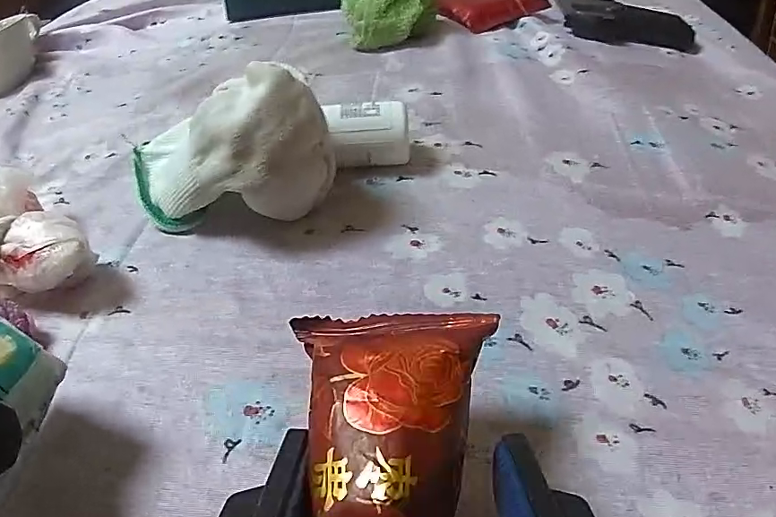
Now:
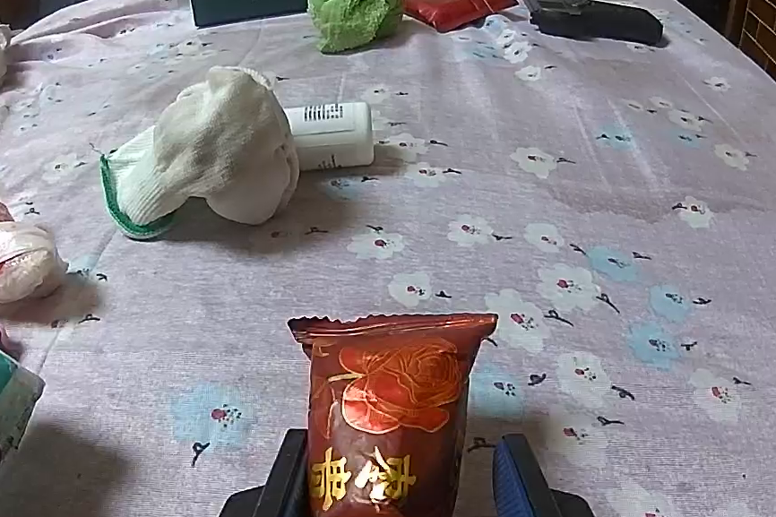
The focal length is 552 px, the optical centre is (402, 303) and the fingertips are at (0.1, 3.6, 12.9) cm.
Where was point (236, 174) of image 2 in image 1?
[273, 170]
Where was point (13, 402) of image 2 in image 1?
[36, 384]
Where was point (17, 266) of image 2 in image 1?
[47, 256]
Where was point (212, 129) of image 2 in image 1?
[250, 124]
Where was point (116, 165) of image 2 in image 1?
[149, 157]
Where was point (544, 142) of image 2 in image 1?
[578, 147]
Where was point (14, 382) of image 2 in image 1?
[37, 364]
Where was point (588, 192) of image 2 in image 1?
[621, 197]
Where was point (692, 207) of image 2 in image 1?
[724, 216]
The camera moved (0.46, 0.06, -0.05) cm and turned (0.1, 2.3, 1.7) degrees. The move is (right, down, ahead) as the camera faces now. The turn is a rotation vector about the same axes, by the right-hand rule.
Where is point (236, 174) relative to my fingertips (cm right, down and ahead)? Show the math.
In image 1: (273, 170)
Lens distortion: too large to triangulate
Depth by eye ≈ 19.1 cm
Right of the camera ≈ -6.1 cm
Down from the camera ≈ -4.7 cm
From the fingertips = (right, down, depth) - fingertips = (-6.1, -4.7, 19.1) - (0.1, 3.6, 12.9) = (-6.2, -8.3, 6.2) cm
Between the fingers? no
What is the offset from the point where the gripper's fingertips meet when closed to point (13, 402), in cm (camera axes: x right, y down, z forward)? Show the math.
In image 1: (36, 384)
Lens distortion: too large to triangulate
Depth by eye ≈ 11.8 cm
Right of the camera ≈ -10.3 cm
Down from the camera ≈ 2.6 cm
From the fingertips = (right, down, depth) - fingertips = (-10.3, 2.6, 11.8) - (0.1, 3.6, 12.9) = (-10.4, -1.0, -1.1) cm
Between the fingers? no
